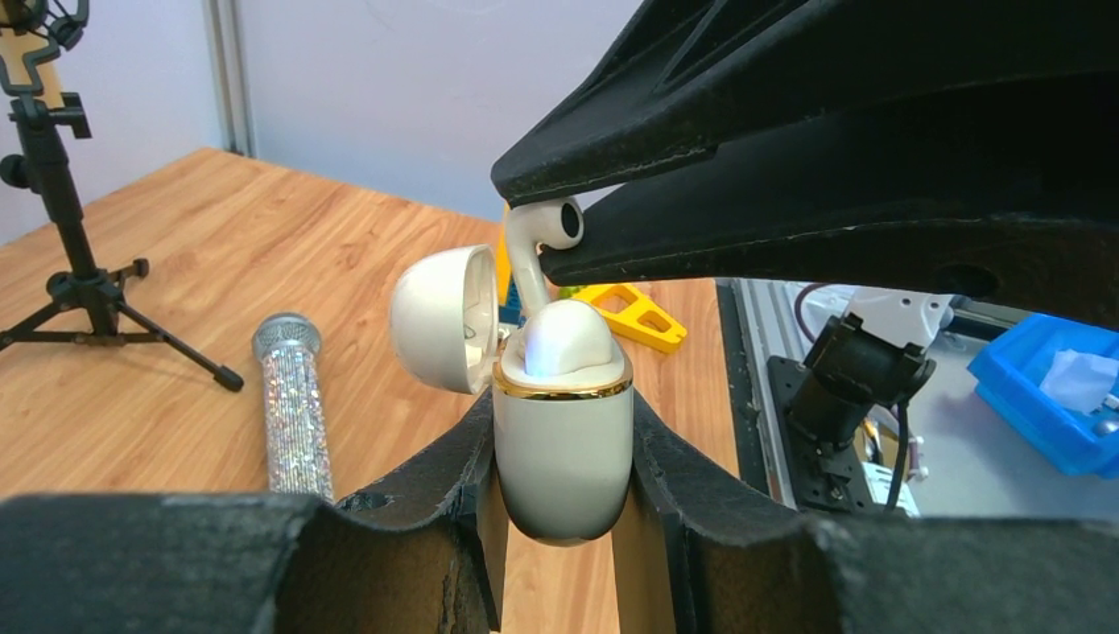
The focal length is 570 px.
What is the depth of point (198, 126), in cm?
73.4
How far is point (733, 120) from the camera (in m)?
0.084
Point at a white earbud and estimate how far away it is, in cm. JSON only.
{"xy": [541, 223], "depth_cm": 11.5}
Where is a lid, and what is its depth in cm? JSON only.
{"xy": [445, 293], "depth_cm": 8.3}
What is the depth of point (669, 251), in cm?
10.7
